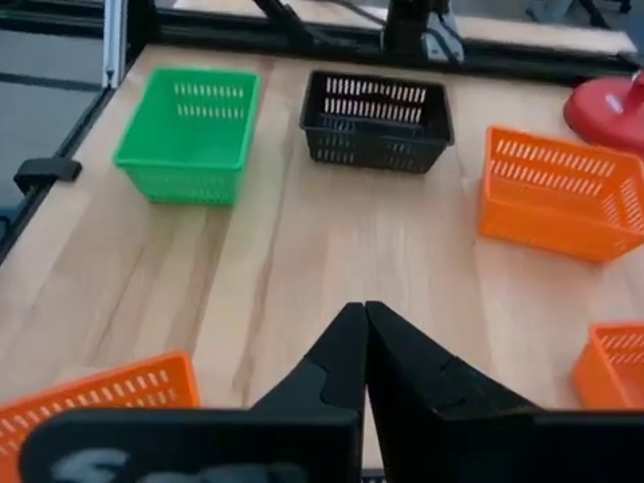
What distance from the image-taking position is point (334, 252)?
1.303 feet

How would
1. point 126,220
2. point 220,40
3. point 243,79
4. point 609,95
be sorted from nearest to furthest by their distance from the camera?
point 126,220, point 243,79, point 609,95, point 220,40

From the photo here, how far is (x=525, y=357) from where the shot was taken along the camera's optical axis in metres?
0.343

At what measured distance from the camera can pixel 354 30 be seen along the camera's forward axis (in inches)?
24.48

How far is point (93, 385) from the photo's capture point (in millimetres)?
261

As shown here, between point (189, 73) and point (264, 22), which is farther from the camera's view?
point (264, 22)

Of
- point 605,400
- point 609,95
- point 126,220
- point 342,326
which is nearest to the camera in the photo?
point 342,326

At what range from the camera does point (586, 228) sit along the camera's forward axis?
1.215 ft

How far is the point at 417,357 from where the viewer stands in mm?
74

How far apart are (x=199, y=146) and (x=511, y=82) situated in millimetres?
428

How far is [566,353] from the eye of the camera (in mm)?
347

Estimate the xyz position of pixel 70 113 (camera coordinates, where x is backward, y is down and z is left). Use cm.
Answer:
(-186.2, -55.1, 108.3)

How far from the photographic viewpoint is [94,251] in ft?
1.260

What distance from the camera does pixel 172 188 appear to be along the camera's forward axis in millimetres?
399

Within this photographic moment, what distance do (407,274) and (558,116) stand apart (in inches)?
13.31

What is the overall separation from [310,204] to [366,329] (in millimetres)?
351

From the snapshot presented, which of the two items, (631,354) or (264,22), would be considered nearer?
(631,354)

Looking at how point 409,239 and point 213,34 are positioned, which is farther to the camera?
point 213,34

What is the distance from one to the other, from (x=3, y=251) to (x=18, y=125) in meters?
1.792

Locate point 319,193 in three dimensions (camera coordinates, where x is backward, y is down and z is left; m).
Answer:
(-0.443, -0.048, 0.002)

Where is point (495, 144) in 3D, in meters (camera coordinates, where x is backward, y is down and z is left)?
(-0.444, -0.099, -0.177)

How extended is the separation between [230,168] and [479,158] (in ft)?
0.933

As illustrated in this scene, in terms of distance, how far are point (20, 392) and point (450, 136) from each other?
0.416 metres
